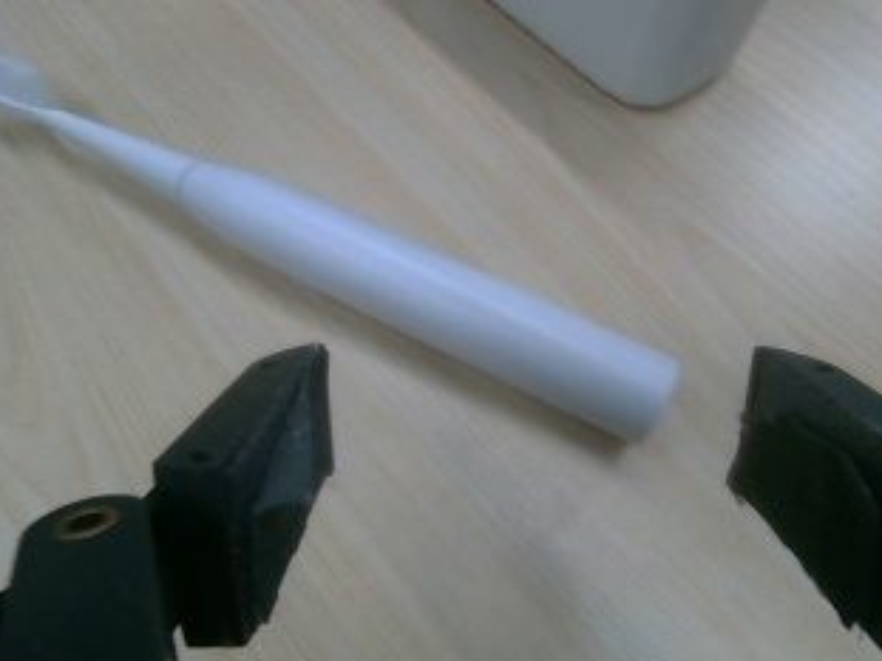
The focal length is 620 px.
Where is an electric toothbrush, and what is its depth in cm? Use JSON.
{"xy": [418, 290], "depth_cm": 17.1}
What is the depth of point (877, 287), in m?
0.212
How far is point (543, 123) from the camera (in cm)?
22.7
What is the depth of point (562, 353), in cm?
16.6
